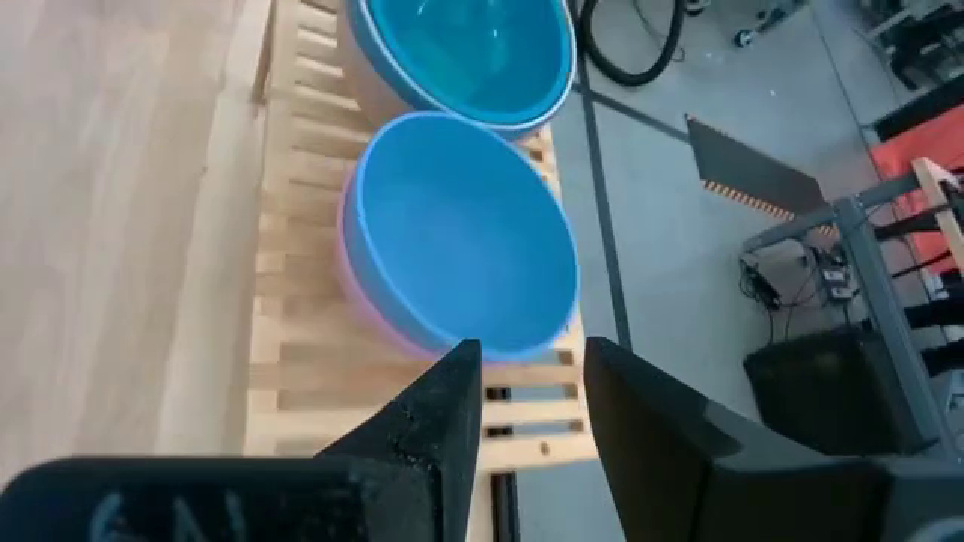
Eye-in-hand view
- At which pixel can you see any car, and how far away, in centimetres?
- not in this picture
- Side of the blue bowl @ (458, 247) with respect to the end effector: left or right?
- left
